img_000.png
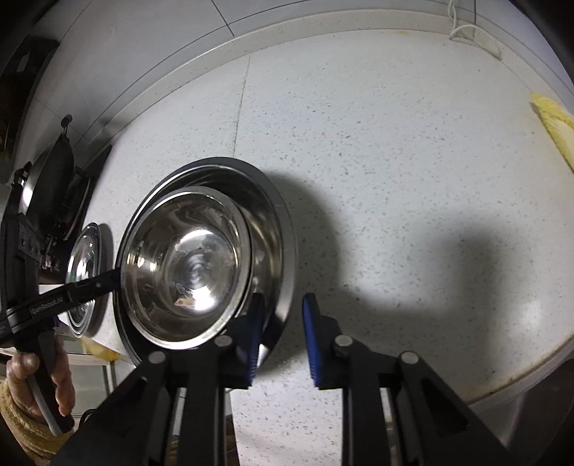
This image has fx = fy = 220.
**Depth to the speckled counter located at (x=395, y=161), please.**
approx. 0.164 m

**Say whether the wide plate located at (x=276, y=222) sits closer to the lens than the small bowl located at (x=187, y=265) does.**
yep

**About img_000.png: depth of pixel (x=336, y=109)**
approx. 0.201 m

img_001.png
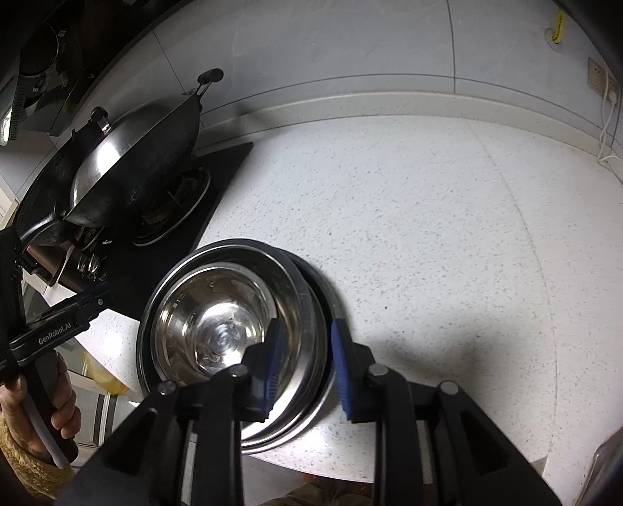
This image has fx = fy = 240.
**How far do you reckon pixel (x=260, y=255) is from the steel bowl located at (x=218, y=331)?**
approx. 0.079 m

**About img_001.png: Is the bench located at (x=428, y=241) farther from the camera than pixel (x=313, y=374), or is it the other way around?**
the bench located at (x=428, y=241)

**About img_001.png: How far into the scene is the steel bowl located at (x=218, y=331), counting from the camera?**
approx. 0.200 m

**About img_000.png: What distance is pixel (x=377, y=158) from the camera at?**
approx. 0.170 m

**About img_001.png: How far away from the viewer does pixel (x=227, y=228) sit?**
approx. 0.300 m

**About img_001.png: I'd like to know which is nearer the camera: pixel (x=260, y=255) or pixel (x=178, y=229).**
pixel (x=260, y=255)

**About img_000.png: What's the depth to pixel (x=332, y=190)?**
approx. 0.174 m

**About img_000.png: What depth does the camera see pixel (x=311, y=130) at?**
approx. 0.201 m

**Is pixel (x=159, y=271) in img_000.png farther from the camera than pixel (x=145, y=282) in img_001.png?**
nope

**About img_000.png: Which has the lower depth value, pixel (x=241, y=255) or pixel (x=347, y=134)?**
pixel (x=241, y=255)

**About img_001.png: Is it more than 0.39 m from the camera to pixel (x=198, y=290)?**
nope

